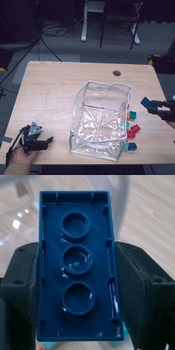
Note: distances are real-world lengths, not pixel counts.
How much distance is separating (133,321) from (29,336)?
3.2cm

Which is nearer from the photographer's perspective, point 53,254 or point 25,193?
point 53,254

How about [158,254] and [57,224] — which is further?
[158,254]

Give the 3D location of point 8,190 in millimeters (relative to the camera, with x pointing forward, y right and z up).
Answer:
(429, -143, 130)

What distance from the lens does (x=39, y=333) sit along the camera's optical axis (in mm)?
80

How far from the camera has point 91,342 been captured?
0.976ft

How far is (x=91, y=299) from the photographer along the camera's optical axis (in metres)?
0.09

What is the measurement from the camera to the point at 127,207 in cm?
42.4

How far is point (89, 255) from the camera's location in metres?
0.09

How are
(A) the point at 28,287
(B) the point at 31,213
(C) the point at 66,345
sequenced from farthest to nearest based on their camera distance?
(B) the point at 31,213 → (C) the point at 66,345 → (A) the point at 28,287

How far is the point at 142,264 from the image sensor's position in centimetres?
7.9

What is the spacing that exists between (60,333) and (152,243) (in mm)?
327

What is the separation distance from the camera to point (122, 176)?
0.18 m

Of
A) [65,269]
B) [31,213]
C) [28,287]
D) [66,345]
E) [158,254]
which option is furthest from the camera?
[31,213]

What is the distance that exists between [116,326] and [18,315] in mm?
34

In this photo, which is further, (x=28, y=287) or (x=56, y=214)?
(x=56, y=214)

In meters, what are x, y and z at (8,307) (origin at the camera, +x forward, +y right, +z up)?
(0.066, -0.021, -0.012)

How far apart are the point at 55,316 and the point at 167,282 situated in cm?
3.7

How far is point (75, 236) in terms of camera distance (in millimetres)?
93

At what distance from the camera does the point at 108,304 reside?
8.8cm

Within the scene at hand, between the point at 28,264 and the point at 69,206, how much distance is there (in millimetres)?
35

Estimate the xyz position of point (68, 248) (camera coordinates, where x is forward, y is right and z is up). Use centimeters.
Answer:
(9.1, -0.7, 0.5)

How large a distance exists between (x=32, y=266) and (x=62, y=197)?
0.117 feet
